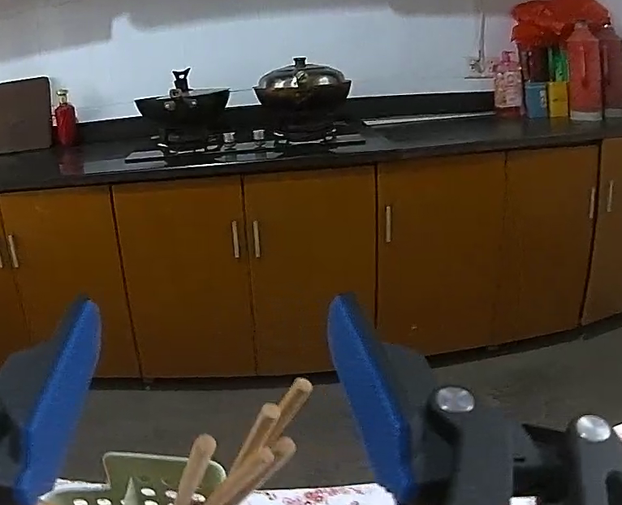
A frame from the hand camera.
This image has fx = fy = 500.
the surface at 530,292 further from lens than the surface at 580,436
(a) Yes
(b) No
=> a
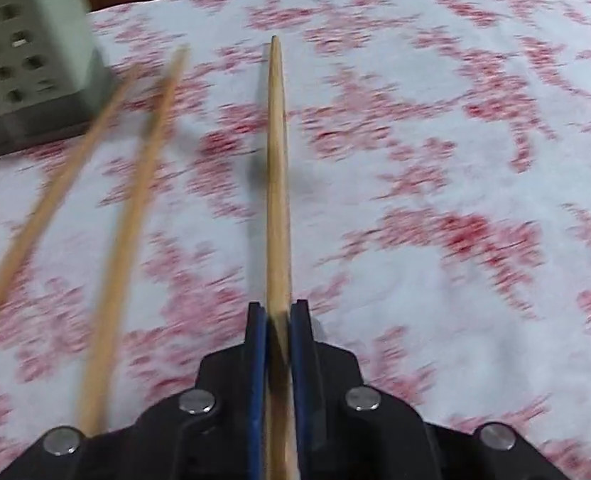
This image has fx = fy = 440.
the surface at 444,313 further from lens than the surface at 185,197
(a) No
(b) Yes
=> a
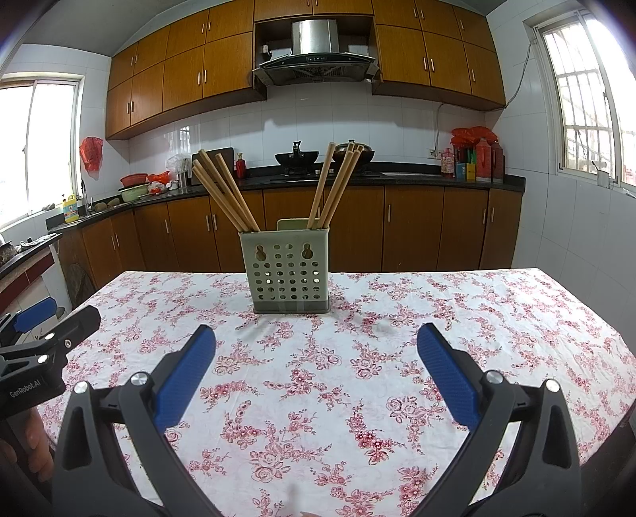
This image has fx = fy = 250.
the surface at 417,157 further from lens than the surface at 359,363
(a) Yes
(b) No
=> a
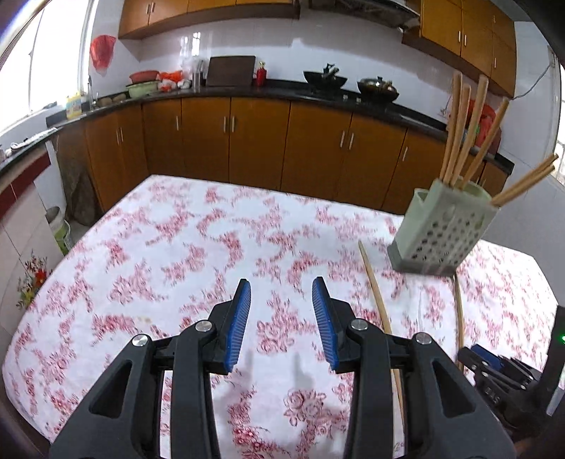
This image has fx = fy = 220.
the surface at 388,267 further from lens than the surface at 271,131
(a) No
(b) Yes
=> a
